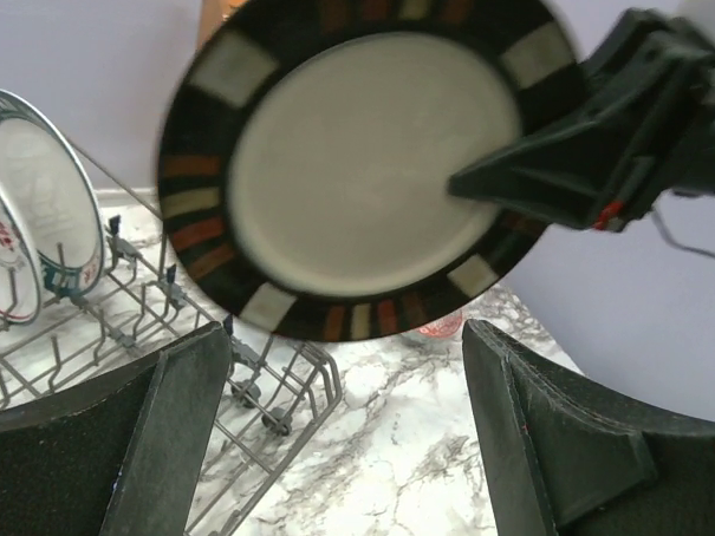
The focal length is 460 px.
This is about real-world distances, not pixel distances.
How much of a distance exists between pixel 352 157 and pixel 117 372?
16.7 cm

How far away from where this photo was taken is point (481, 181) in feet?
0.86

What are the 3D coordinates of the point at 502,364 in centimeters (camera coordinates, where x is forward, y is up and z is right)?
(10.5, -2.2, 3.3)

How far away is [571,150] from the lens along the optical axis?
0.24 m

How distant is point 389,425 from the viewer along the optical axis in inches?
22.58

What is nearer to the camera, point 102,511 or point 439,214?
point 102,511

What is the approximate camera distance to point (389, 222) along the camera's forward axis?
0.904ft

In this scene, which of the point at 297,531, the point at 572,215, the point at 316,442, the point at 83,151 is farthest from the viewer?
the point at 83,151

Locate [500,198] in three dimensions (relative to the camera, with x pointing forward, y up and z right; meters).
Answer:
(0.270, 0.041, 0.084)

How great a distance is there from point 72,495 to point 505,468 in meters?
0.09

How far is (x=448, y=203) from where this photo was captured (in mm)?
278

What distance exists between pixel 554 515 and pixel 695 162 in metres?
0.23

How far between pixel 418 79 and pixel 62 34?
0.48m

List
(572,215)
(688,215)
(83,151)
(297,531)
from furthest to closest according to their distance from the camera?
(688,215) → (83,151) → (297,531) → (572,215)

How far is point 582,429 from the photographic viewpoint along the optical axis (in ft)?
0.22

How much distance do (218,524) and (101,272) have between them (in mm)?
265

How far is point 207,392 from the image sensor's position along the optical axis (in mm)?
128

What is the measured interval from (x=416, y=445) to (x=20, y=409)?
1.769 feet

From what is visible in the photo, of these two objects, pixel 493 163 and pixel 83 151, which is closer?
pixel 493 163

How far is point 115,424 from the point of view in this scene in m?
0.08

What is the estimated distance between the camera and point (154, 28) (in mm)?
552

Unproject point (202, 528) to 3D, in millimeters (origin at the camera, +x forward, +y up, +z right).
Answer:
(429, -243, -144)

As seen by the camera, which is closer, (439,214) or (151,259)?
(439,214)
